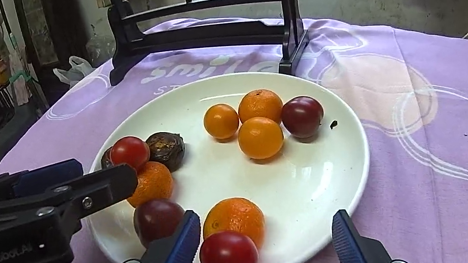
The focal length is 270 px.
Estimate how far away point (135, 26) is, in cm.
46.5
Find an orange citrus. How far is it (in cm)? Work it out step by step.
Pixel: (238, 215)
Edges: (207, 215), (264, 225)
Apparent span = √((264 − 207)² + (225 − 215)²) = 58 px
Physical span ≈ 3.7 cm
Distance from the camera = focal length × physical span ÷ apparent span = 270 × 3.7 ÷ 58 = 17.2 cm
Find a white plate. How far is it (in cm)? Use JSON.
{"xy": [319, 177], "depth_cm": 21.6}
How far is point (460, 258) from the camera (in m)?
0.144
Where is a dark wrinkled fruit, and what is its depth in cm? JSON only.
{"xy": [166, 146], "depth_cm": 23.3}
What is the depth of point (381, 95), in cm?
28.6
